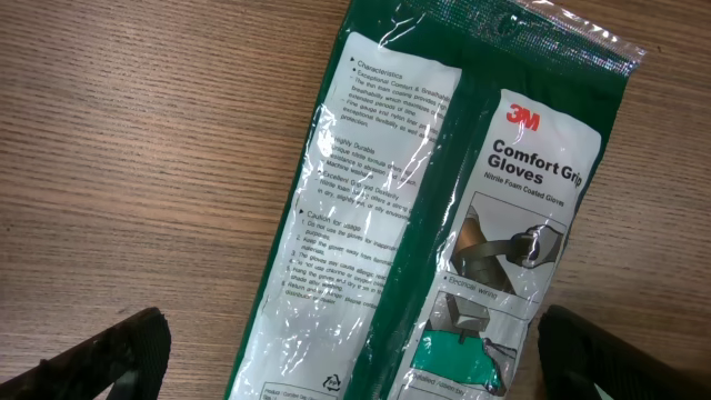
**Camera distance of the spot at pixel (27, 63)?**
14.8 centimeters.

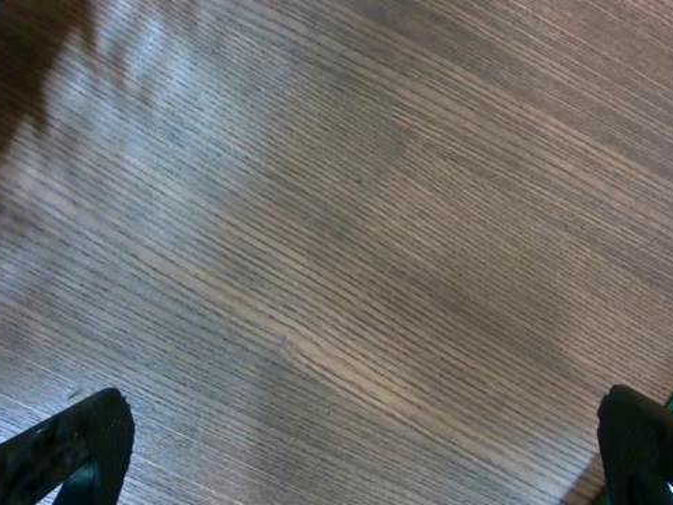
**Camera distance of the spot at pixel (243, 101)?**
17.8 centimeters.

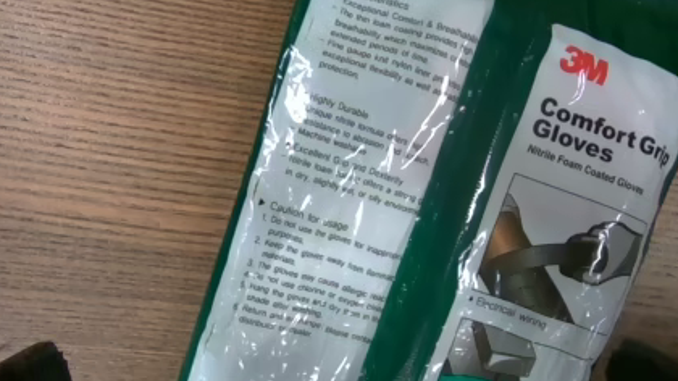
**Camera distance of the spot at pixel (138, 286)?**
16.5 centimeters.

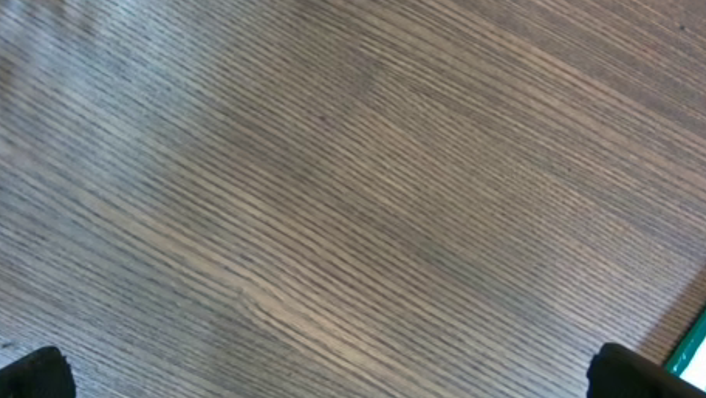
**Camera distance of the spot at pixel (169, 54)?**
17.2 centimeters.

